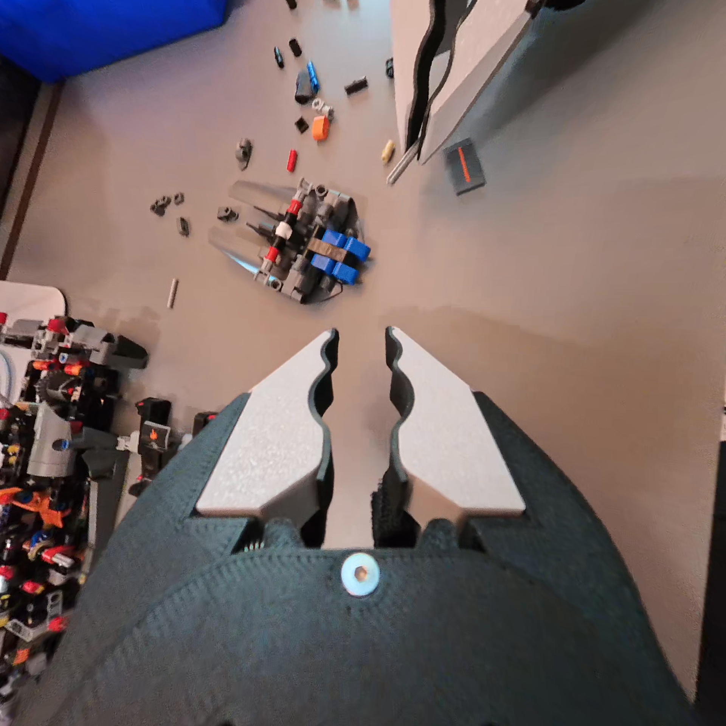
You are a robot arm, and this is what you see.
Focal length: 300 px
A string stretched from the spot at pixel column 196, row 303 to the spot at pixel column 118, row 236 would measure one hundred twenty-four millimetres.
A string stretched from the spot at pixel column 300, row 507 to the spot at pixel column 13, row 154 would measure five hundred fifty-two millimetres.
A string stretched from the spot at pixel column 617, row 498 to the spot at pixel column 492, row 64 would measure one hundred ninety-five millimetres.
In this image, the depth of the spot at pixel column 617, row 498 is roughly one hundred thirty-six millimetres.
